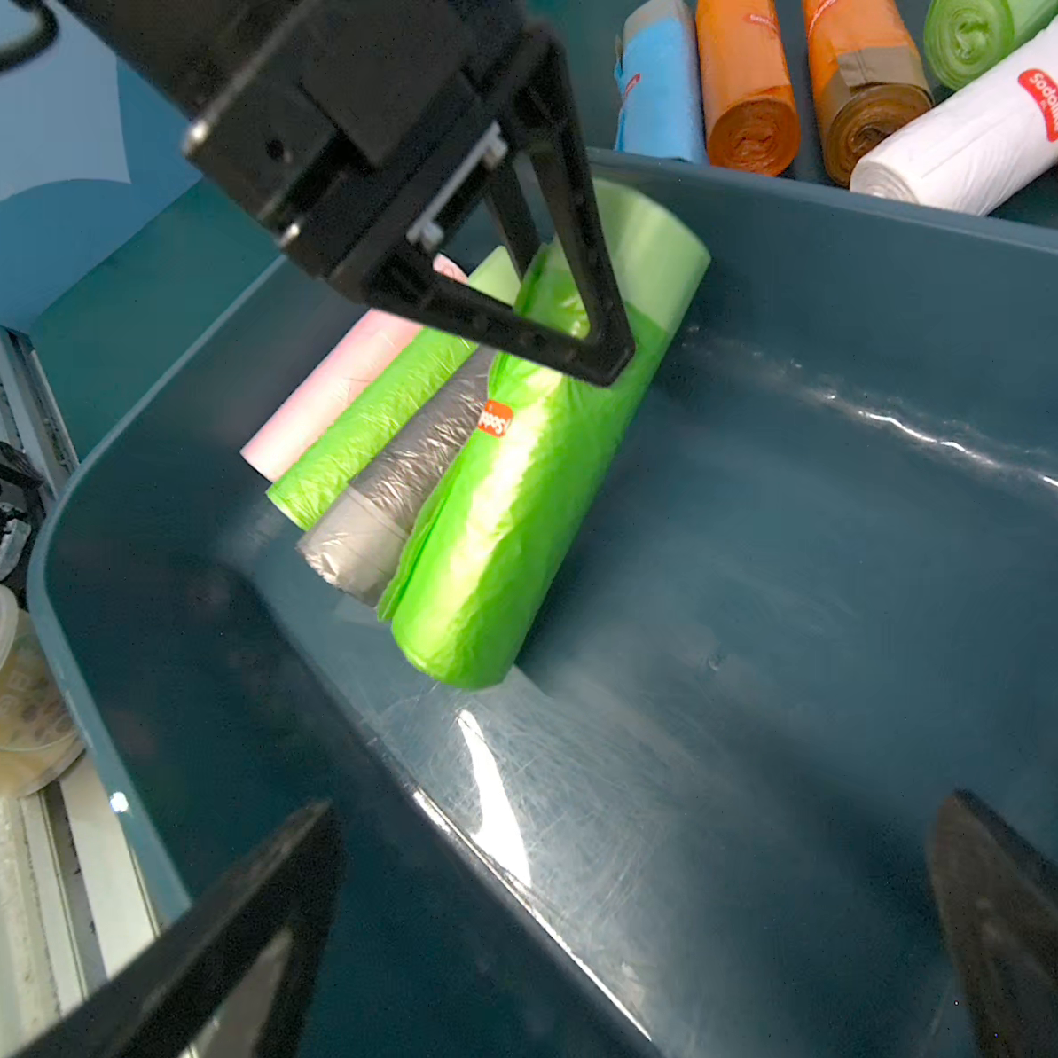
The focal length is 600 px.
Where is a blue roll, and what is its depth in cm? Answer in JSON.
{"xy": [661, 127], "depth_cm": 29.9}
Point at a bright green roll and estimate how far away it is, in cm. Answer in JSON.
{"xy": [513, 497], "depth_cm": 17.2}
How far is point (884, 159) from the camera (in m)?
0.235
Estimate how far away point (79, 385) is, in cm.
43.2
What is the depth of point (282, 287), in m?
0.274
